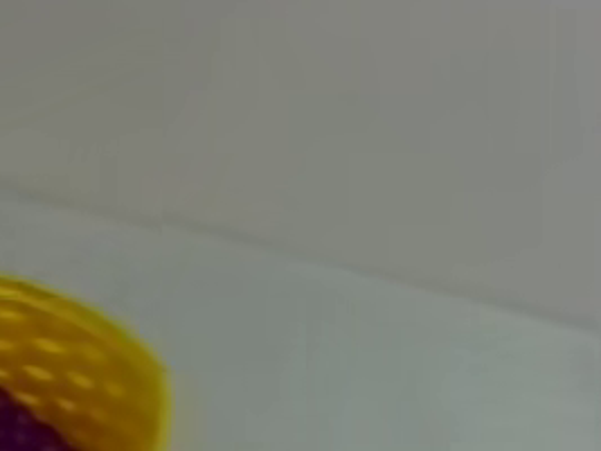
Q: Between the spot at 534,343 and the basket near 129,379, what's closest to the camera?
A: The basket near 129,379
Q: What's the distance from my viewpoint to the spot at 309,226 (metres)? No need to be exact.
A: 0.71 m
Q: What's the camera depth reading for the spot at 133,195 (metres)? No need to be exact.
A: 0.69 m
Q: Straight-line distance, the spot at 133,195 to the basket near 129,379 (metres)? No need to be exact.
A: 0.25 m
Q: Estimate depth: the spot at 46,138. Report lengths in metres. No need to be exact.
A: 0.66 m
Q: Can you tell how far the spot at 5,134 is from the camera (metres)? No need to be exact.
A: 0.66 m
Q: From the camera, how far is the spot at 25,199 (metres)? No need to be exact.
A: 0.68 m
